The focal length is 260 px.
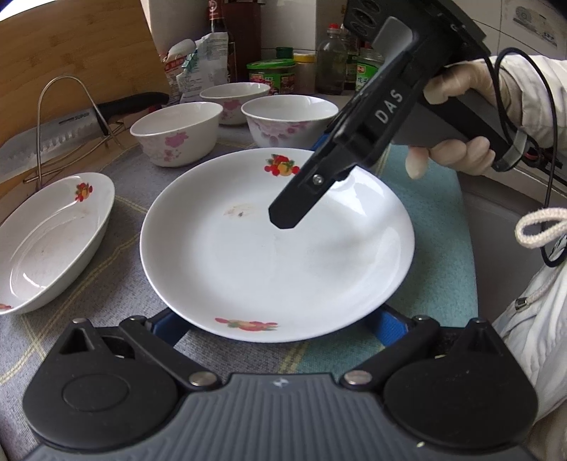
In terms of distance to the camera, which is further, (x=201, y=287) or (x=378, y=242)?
(x=378, y=242)

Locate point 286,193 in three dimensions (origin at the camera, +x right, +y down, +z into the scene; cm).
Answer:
(0.3, -2.4, 14.1)

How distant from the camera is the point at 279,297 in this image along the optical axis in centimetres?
15.5

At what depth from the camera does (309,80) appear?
510mm

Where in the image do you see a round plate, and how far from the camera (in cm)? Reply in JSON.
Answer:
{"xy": [276, 245], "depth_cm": 18.7}

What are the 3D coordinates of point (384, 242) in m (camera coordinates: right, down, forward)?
(0.071, 0.003, 0.171)

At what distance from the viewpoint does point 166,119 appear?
29.8 centimetres

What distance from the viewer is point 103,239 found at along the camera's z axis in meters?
0.19

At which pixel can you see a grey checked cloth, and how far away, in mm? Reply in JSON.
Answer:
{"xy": [106, 255], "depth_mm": 182}

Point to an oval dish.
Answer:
(50, 241)

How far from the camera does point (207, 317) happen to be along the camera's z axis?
12.1 centimetres

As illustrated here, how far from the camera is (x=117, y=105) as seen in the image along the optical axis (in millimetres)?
284

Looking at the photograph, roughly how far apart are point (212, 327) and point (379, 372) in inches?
2.93

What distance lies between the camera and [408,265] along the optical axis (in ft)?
0.42

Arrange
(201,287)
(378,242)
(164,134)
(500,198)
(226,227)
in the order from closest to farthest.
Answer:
(201,287)
(378,242)
(226,227)
(164,134)
(500,198)

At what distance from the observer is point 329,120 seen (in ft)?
0.82

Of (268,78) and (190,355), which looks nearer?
(190,355)

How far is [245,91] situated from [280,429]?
46.4 centimetres

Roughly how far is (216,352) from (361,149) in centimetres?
12.4

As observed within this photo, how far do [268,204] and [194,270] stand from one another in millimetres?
88
